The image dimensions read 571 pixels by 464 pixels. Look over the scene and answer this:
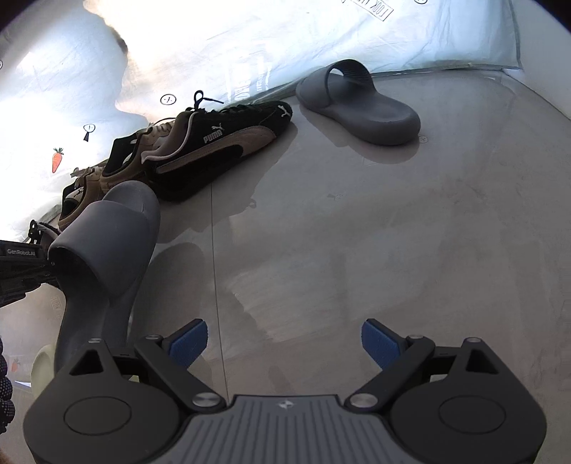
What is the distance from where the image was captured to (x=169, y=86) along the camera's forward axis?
0.367 m

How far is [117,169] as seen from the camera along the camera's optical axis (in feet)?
1.088

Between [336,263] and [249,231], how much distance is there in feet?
0.333

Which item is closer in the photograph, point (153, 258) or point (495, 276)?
point (495, 276)

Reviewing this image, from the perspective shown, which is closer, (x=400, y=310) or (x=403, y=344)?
(x=403, y=344)

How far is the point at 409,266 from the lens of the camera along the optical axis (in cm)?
21.7

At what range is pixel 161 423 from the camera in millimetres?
45

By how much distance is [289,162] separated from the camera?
1.085 ft

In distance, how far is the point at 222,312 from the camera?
239mm

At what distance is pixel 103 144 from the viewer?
41.9 cm

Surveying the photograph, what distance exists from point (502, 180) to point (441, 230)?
129 millimetres

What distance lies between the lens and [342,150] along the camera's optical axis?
320 millimetres

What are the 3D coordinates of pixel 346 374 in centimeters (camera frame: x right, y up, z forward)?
(4.5, -8.8, 18.4)

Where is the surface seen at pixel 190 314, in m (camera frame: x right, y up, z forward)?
(-0.093, -0.057, 0.246)

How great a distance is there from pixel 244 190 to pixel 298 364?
0.708ft

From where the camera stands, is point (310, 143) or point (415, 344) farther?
point (310, 143)

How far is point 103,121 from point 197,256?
376 millimetres
